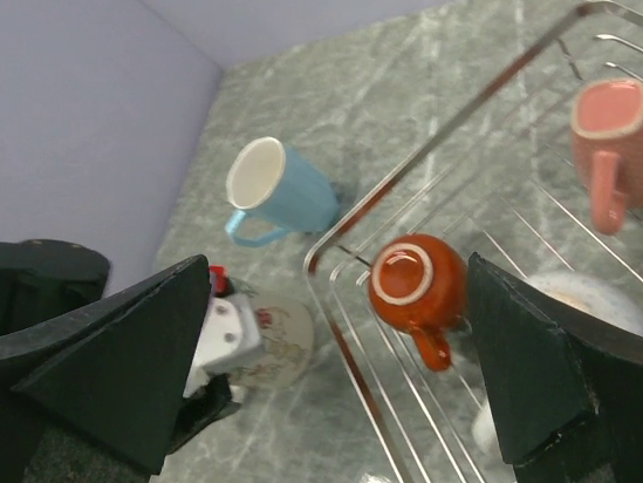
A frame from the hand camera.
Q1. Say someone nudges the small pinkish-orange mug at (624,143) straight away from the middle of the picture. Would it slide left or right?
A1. Right

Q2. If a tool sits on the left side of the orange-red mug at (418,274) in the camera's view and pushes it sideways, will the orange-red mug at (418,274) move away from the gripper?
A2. Yes

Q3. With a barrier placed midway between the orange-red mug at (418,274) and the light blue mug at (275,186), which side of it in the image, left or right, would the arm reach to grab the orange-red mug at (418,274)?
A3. Right

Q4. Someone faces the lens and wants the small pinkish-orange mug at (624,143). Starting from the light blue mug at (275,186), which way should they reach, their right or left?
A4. Left

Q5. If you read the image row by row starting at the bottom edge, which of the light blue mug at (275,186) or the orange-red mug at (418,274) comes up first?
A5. The orange-red mug

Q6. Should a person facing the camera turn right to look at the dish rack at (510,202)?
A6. No

